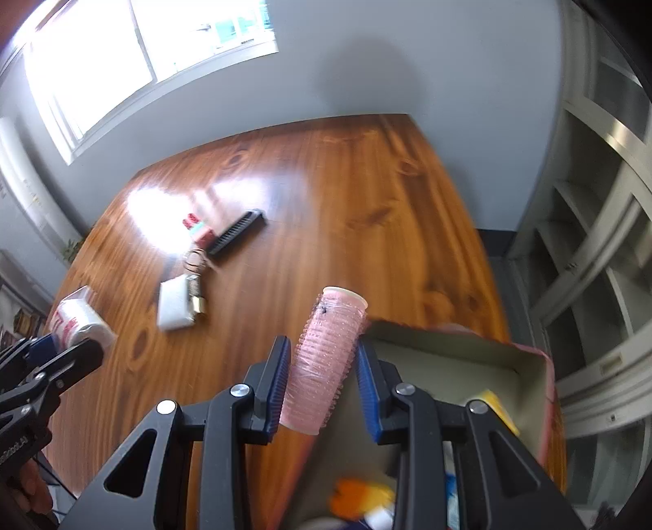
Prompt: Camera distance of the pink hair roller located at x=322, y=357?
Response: 10.6 centimeters.

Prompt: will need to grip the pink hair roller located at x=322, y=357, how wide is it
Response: 2.7 centimeters.

